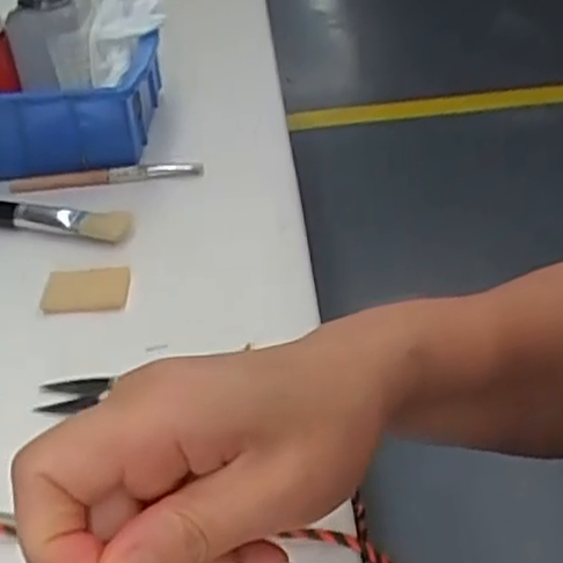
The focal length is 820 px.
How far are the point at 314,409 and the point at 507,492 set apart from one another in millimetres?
291

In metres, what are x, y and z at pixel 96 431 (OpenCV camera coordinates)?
(-0.048, 0.039, 0.210)

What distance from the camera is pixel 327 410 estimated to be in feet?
0.77

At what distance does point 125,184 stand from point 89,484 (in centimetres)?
35.9

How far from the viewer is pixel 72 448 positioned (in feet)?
0.68

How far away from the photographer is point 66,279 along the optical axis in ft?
1.50

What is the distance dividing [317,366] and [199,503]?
5.3 cm

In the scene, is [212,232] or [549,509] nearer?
[549,509]

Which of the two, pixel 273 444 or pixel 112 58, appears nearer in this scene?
pixel 273 444

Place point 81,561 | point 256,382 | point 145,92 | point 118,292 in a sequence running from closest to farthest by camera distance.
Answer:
point 81,561, point 256,382, point 118,292, point 145,92

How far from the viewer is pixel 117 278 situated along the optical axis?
45.7 centimetres

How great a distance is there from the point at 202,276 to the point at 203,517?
40.4cm

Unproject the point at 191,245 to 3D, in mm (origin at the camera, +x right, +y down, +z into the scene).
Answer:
(-64, -26, 586)

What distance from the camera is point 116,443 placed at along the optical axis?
207 mm

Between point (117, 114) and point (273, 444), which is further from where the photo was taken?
point (117, 114)

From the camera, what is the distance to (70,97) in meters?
0.52

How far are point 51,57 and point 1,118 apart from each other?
6.7 cm

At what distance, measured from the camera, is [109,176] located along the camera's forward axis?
0.55 meters

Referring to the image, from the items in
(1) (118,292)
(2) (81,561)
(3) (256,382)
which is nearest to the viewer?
(2) (81,561)

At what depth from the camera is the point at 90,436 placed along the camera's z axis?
0.21 m

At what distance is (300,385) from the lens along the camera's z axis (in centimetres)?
23.0

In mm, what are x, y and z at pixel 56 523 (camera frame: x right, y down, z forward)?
(-57, 61, 204)
